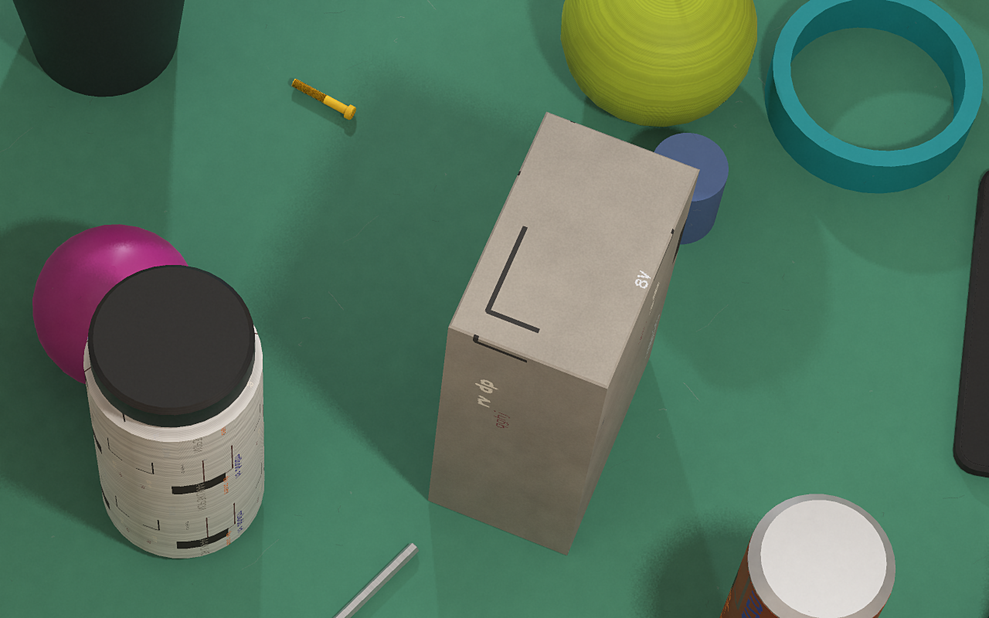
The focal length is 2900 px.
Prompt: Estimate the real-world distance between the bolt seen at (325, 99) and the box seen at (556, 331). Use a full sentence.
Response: The bolt seen at (325, 99) and the box seen at (556, 331) sit about 257 mm from each other.

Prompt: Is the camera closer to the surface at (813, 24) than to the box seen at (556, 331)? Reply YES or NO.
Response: NO

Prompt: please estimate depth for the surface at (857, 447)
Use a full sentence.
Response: The surface at (857, 447) sits 1194 mm from the camera.

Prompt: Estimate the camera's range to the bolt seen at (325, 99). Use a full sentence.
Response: The distance from the camera to the bolt seen at (325, 99) is 1244 mm.

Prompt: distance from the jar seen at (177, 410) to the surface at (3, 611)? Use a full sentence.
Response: The straight-line distance between the jar seen at (177, 410) and the surface at (3, 611) is 160 mm.

